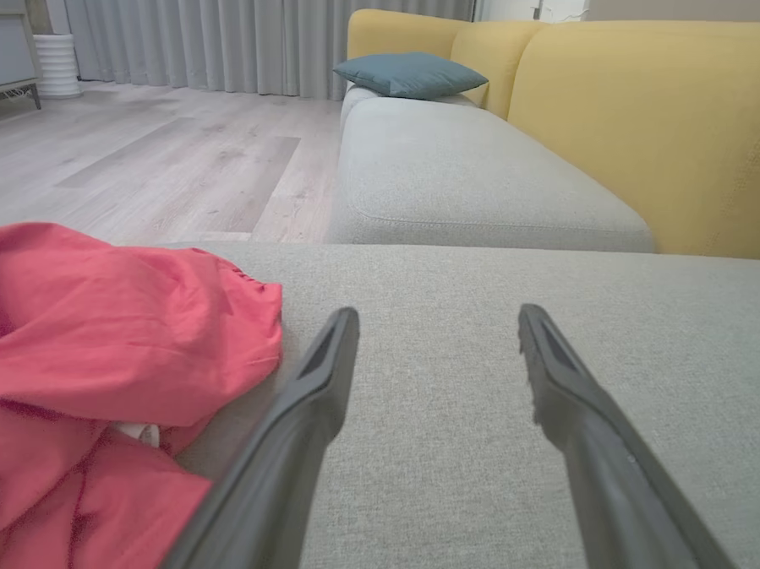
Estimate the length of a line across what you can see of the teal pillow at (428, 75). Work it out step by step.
Physical size ≈ 58.9 cm
Edges: (341, 75), (483, 75)
Size in the image = 483 − 341 = 142 px
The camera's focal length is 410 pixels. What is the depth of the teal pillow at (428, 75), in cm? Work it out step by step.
Distance from the camera = focal length × physical size ÷ size in the image = 410 × 58.9 ÷ 142 = 170.1 cm
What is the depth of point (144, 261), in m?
0.229
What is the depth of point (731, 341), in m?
0.347
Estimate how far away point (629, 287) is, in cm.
41.5
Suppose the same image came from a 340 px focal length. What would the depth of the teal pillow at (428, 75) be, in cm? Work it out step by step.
Distance from the camera = focal length × physical size ÷ size in the image = 340 × 58.9 ÷ 142 = 141.0 cm
